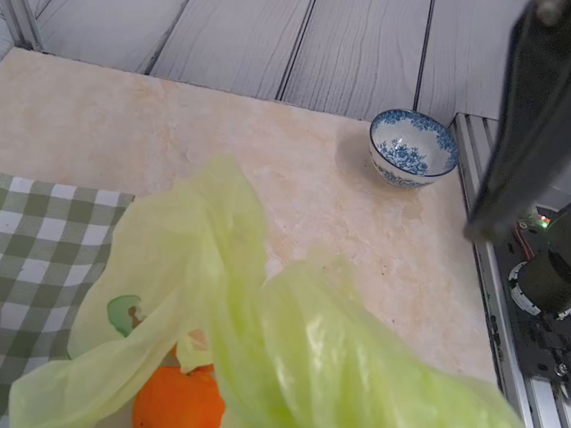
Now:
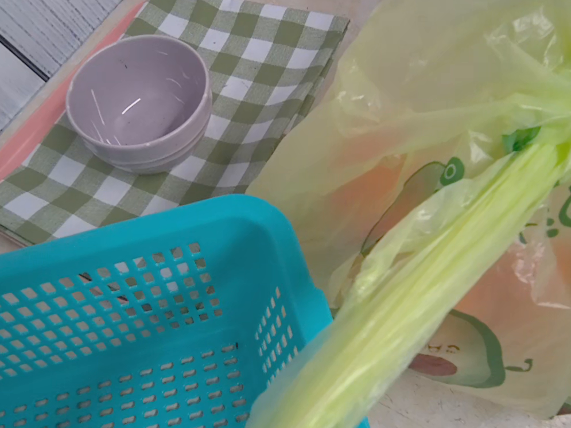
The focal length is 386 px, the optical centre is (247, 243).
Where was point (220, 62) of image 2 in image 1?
[15, 245]
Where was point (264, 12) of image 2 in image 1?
[55, 192]
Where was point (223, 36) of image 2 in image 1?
[16, 217]
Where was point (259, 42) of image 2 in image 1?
[52, 221]
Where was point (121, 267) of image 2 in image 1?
out of view
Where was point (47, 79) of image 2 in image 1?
out of view
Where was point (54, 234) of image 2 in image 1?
out of view
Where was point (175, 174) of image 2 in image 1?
out of view
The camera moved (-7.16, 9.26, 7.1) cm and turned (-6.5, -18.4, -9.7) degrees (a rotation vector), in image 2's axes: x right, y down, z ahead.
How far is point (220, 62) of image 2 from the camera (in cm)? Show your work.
Match in image 1: (15, 245)
Lens distortion: small, but non-square pixels can throw off triangulation
Estimated depth ≈ 38.7 cm
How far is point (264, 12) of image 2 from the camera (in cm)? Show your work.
Match in image 1: (55, 192)
Lens distortion: small, but non-square pixels can throw off triangulation
Estimated depth ≈ 39.5 cm
